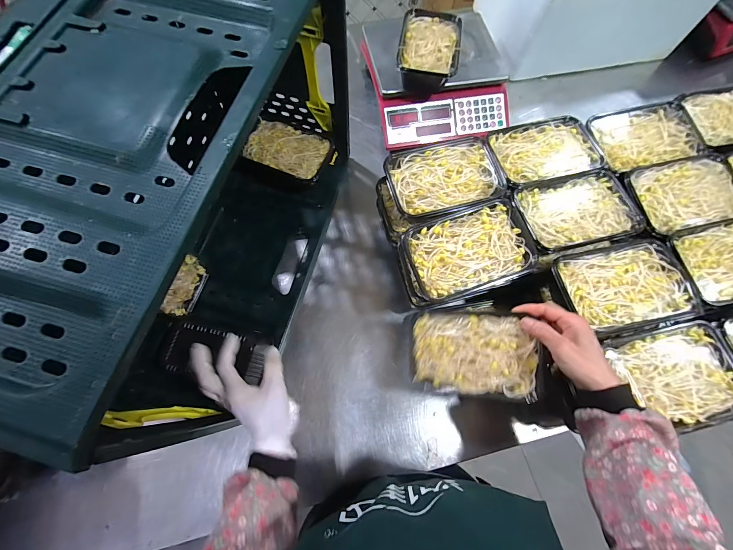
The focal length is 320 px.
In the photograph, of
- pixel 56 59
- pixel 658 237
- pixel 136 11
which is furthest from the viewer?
pixel 658 237

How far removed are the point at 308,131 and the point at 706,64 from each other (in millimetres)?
1144

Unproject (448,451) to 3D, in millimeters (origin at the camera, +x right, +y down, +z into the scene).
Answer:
(140, 302, 553)

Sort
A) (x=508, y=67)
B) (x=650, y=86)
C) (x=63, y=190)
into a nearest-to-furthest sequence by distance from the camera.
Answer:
(x=63, y=190)
(x=508, y=67)
(x=650, y=86)

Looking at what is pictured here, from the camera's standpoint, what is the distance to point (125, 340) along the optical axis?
21.9 centimetres

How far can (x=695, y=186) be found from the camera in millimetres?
524

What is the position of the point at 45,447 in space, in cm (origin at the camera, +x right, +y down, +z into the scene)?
(-20.4, 11.0, 20.6)

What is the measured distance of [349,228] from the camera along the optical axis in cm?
70.4

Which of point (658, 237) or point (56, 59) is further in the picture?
point (658, 237)

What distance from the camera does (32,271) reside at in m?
0.239

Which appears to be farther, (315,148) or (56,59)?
(315,148)

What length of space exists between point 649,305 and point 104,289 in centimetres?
63.3

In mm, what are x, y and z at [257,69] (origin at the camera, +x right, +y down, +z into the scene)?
(-105, -198, 312)

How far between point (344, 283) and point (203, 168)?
40.6 centimetres

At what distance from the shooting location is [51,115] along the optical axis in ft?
0.967

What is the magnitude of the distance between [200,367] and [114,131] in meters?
0.277

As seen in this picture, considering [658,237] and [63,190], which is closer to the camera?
[63,190]

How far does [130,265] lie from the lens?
0.242 m

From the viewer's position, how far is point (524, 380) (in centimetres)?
44.2

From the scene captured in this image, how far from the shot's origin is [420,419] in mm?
573

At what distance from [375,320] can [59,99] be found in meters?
0.511

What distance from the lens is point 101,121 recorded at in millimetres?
300

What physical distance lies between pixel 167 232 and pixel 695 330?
651 mm
